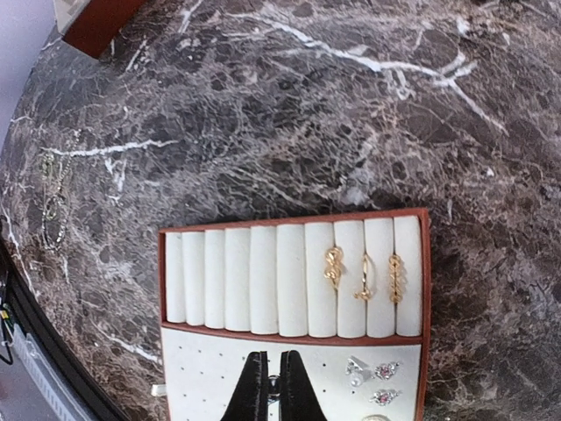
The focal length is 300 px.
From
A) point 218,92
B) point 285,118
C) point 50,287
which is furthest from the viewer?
point 50,287

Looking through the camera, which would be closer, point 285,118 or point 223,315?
point 223,315

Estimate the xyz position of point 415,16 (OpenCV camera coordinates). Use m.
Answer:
(0.095, -0.130, 0.156)

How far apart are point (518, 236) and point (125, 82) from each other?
34.2cm

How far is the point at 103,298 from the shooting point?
23.1 centimetres

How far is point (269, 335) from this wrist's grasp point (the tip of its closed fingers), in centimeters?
5.3

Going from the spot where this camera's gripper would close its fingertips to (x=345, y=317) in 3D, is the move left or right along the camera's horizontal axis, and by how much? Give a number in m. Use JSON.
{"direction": "right", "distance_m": 0.034}

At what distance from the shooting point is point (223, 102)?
0.204m

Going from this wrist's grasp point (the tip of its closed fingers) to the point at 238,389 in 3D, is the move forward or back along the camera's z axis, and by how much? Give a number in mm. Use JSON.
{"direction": "back", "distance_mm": 24}

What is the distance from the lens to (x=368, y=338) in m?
0.126

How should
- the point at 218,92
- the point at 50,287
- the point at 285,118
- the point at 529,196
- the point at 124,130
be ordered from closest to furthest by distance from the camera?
1. the point at 529,196
2. the point at 285,118
3. the point at 218,92
4. the point at 124,130
5. the point at 50,287

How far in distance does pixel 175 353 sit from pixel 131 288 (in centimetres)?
8.0

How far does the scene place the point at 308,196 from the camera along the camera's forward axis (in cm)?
17.0

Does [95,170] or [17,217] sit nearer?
[95,170]

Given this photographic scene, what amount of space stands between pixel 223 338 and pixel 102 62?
0.335 meters

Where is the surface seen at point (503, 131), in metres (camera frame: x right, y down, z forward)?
(0.128, -0.044, 0.129)

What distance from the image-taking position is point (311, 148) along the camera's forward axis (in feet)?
0.568

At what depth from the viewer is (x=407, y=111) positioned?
0.502ft

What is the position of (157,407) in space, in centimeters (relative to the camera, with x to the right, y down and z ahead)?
(-9.2, 15.8, 19.4)

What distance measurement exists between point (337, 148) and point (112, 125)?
218mm

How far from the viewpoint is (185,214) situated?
8.02 inches

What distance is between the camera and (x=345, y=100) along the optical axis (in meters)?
0.168

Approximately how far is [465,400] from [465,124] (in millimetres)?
152

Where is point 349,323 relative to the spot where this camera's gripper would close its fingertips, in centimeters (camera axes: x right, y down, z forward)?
(3.6, 0.0, 3.7)

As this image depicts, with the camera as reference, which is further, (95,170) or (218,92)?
(95,170)

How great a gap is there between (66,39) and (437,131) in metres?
0.384

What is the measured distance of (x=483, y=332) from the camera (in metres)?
0.121
